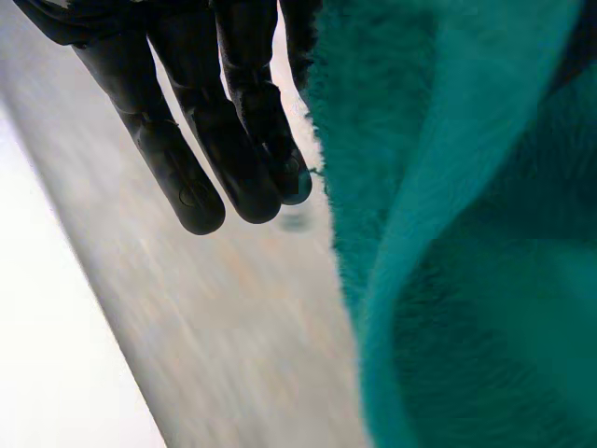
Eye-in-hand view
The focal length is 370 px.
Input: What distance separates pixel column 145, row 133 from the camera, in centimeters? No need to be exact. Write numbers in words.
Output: Twelve centimetres
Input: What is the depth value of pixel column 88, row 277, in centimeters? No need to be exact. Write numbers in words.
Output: Sixty-five centimetres
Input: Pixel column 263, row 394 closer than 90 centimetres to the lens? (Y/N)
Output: Y
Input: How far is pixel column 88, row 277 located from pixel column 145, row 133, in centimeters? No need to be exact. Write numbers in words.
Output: Sixty-three centimetres
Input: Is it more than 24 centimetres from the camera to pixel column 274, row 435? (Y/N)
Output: Y
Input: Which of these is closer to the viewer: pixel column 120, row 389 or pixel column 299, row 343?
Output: Pixel column 299, row 343
